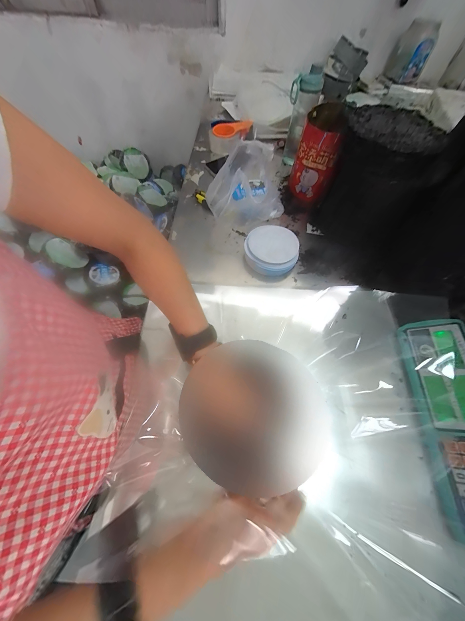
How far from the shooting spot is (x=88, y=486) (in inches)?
7.97

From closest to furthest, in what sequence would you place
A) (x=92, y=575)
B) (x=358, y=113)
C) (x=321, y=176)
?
(x=92, y=575) → (x=358, y=113) → (x=321, y=176)

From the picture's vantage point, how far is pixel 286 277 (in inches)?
21.72

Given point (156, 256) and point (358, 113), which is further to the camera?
point (358, 113)

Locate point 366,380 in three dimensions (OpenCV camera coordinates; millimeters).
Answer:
(263, 136, 443)

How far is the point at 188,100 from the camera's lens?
4.033ft

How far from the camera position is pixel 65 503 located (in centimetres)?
18.4

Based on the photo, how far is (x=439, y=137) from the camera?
1.485 feet

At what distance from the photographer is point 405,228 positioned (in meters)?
0.490

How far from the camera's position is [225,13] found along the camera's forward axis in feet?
3.246

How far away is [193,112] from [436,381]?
1606mm

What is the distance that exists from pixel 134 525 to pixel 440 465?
0.439m

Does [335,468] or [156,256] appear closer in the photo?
[156,256]

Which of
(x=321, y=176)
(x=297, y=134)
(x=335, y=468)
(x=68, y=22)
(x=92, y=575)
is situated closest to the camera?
(x=92, y=575)

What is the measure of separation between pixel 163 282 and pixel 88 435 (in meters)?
0.178

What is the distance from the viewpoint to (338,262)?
0.563 metres

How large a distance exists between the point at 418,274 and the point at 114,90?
5.524 ft

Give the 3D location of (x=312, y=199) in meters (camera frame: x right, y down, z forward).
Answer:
(0.232, -0.321, 0.658)

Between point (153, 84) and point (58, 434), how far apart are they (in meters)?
1.673

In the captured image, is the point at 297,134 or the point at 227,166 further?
the point at 297,134

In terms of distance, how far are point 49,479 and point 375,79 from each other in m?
1.615

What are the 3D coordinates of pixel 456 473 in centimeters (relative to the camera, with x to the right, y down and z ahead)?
(32.7, 23.7, 33.1)

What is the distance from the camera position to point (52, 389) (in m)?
0.161
